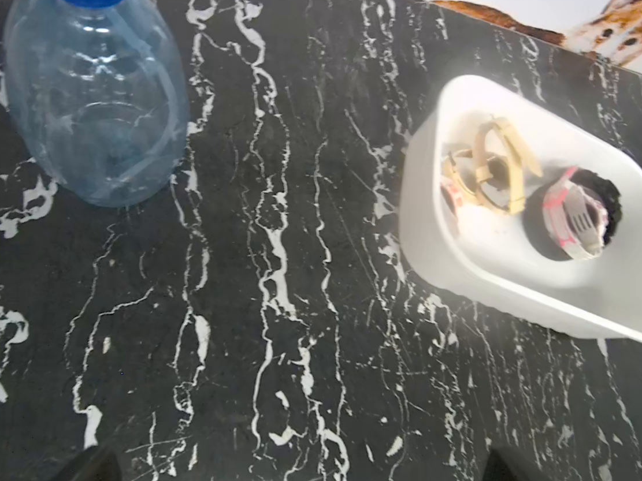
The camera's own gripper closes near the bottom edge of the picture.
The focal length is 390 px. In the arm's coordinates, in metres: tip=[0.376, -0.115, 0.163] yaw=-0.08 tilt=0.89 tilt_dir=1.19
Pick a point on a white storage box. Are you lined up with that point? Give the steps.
White storage box: pixel (613, 294)
Going straight down, the gripper lands at: (214, 430)
Error right in the image ≈ 0.352 m
Error up in the image ≈ 0.100 m
Image right, in the arm's axes = (cos(yaw), sin(yaw)) = (cos(-0.08), sin(-0.08)) = (0.997, -0.080)
Image up, in the arm's axes = (-sin(yaw), cos(yaw)) = (0.080, 0.997)
Move = error right * image right + error up * image up = 0.352 * (0.997, -0.080) + 0.100 * (0.080, 0.997) = (0.359, 0.072) m
New position = tip + move = (0.376, -0.115) + (0.359, 0.072) = (0.735, -0.043) m
Distance to move = sqrt(0.359^2 + 0.072^2) = 0.366 m
Lined up (within 0.02 m)? 0.366 >= 0.02, so no
